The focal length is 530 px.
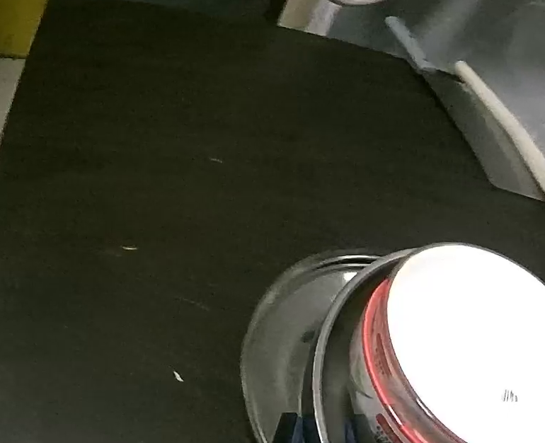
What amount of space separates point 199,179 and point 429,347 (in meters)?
0.214

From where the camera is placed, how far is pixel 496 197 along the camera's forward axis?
0.449m

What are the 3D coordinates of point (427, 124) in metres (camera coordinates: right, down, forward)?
(0.147, -0.097, 0.494)

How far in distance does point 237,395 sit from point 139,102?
23.0 cm

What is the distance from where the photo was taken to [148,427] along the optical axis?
21.6 cm

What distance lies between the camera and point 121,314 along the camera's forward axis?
0.252 metres

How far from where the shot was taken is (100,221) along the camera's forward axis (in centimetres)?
28.8

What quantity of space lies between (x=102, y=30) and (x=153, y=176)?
7.60 inches

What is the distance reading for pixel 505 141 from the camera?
1.734 feet

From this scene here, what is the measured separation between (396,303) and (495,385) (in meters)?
0.042

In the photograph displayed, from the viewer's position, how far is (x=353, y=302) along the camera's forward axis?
182mm

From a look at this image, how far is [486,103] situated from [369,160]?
0.244 meters

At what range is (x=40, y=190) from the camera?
28.9 centimetres

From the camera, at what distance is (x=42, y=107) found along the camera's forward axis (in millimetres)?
339

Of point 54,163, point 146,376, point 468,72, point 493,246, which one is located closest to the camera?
point 146,376

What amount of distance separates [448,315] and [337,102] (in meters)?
0.325

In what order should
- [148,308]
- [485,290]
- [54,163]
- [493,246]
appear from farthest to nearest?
[493,246], [54,163], [148,308], [485,290]

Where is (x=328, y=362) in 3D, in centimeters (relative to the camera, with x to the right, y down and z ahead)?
(1.8, 4.5, 16.5)

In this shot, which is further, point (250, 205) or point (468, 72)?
point (468, 72)

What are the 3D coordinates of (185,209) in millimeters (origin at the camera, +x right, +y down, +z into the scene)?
(-52, -8, 314)

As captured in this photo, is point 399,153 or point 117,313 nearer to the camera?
point 117,313

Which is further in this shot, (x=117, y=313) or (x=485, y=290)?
(x=117, y=313)

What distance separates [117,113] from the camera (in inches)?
14.08
